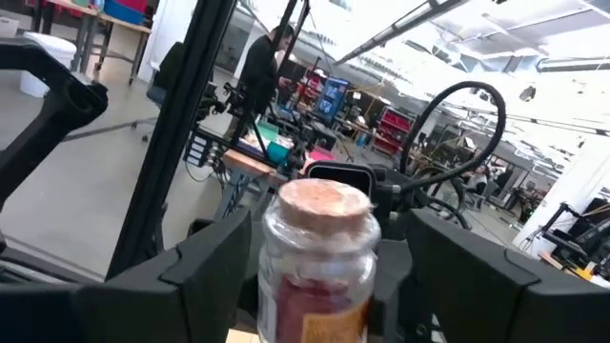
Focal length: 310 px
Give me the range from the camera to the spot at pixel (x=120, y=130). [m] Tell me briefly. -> About 3.64 m from the camera.
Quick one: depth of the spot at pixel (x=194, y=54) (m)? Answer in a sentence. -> Its depth is about 0.40 m.
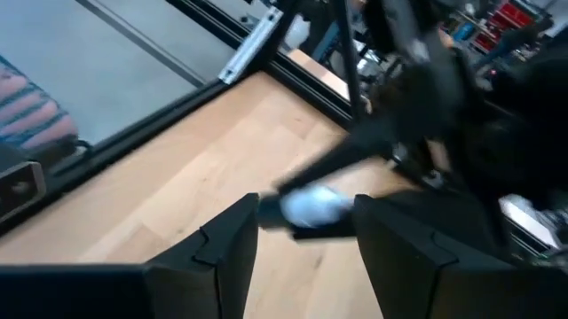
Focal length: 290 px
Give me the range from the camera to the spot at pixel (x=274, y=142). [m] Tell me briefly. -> About 0.43 m from the camera.
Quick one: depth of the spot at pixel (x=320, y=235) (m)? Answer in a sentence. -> Its depth is about 0.13 m.
